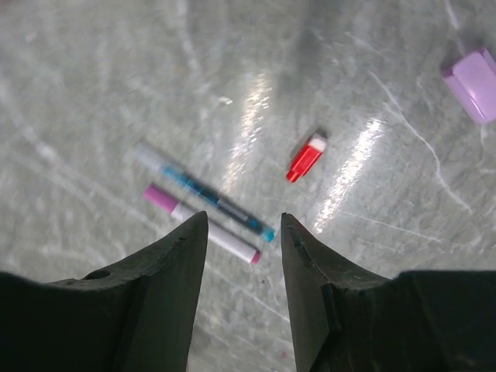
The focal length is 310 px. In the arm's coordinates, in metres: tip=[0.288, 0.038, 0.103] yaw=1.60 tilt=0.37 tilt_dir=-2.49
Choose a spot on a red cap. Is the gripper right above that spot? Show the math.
Red cap: pixel (306, 157)
Going straight down, the gripper lands at: (276, 140)
Gap right in the image ≈ 0.024 m
Gap up in the image ≈ -0.006 m
Image right, in the arm's axes = (cos(yaw), sin(yaw)) = (cos(1.60), sin(1.60)) = (-0.029, 1.000)
Image up, in the arm's axes = (-sin(yaw), cos(yaw)) = (-1.000, -0.029)
Move = gap right × image right + gap up × image up = 0.024 × (-0.029, 1.000) + (-0.006) × (-1.000, -0.029) = (0.005, 0.024) m
Target = tip + move = (0.288, 0.038) + (0.005, 0.024) = (0.293, 0.062) m
Distance to move = √(0.005² + 0.024²) = 0.025 m
Lined up (within 0.02 m)? 0.025 ≥ 0.02, so no
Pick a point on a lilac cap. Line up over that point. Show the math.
Lilac cap: pixel (474, 84)
Going straight down, the gripper lands at: (276, 140)
Gap right in the image ≈ 0.112 m
Gap up in the image ≈ 0.052 m
Image right, in the arm's axes = (cos(yaw), sin(yaw)) = (cos(1.60), sin(1.60)) = (-0.029, 1.000)
Image up, in the arm's axes = (-sin(yaw), cos(yaw)) = (-1.000, -0.029)
Move = gap right × image right + gap up × image up = 0.112 × (-0.029, 1.000) + 0.052 × (-1.000, -0.029) = (-0.055, 0.110) m
Target = tip + move = (0.288, 0.038) + (-0.055, 0.110) = (0.233, 0.148) m
Distance to move = √((-0.055)² + 0.110²) = 0.123 m
Lined up to begin with (within 0.02 m)? 0.123 ≥ 0.02, so no
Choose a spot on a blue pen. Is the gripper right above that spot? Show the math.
Blue pen: pixel (205, 194)
Going straight down, the gripper lands at: (276, 140)
Gap right in the image ≈ -0.060 m
Gap up in the image ≈ -0.053 m
Image right, in the arm's axes = (cos(yaw), sin(yaw)) = (cos(1.60), sin(1.60)) = (-0.029, 1.000)
Image up, in the arm's axes = (-sin(yaw), cos(yaw)) = (-1.000, -0.029)
Move = gap right × image right + gap up × image up = -0.060 × (-0.029, 1.000) + (-0.053) × (-1.000, -0.029) = (0.055, -0.058) m
Target = tip + move = (0.288, 0.038) + (0.055, -0.058) = (0.343, -0.020) m
Distance to move = √(0.055² + (-0.058)²) = 0.080 m
Lined up (within 0.02 m)? 0.080 ≥ 0.02, so no
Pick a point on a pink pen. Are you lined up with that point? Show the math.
Pink pen: pixel (225, 238)
Going straight down, the gripper lands at: (276, 140)
Gap right in the image ≈ -0.045 m
Gap up in the image ≈ -0.102 m
Image right, in the arm's axes = (cos(yaw), sin(yaw)) = (cos(1.60), sin(1.60)) = (-0.029, 1.000)
Image up, in the arm's axes = (-sin(yaw), cos(yaw)) = (-1.000, -0.029)
Move = gap right × image right + gap up × image up = -0.045 × (-0.029, 1.000) + (-0.102) × (-1.000, -0.029) = (0.103, -0.042) m
Target = tip + move = (0.288, 0.038) + (0.103, -0.042) = (0.391, -0.004) m
Distance to move = √(0.103² + (-0.042)²) = 0.111 m
Lined up (within 0.02 m)? 0.111 ≥ 0.02, so no
